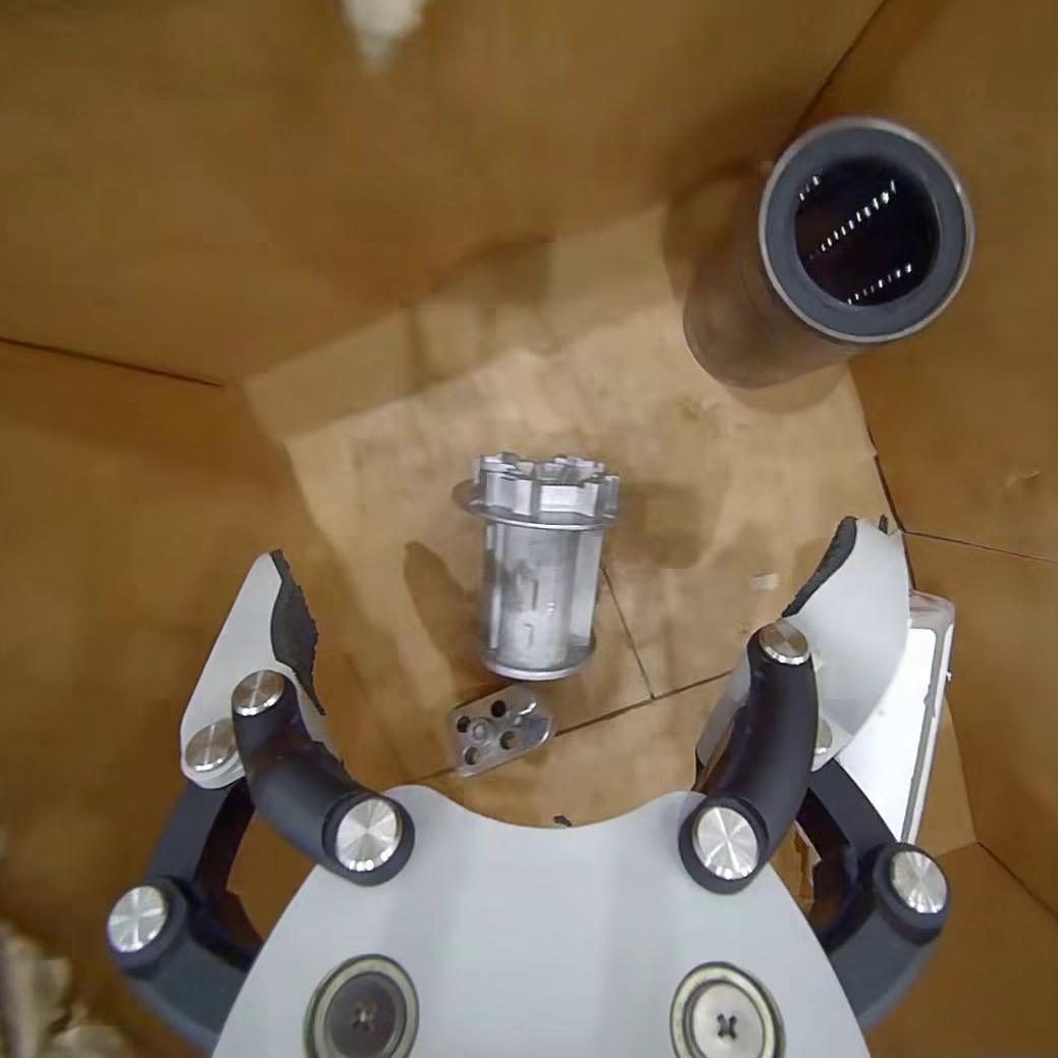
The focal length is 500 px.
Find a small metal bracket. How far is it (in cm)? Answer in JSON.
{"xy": [510, 723], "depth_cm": 17.9}
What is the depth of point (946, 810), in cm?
19.3
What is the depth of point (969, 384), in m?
0.125
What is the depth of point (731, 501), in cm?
18.4
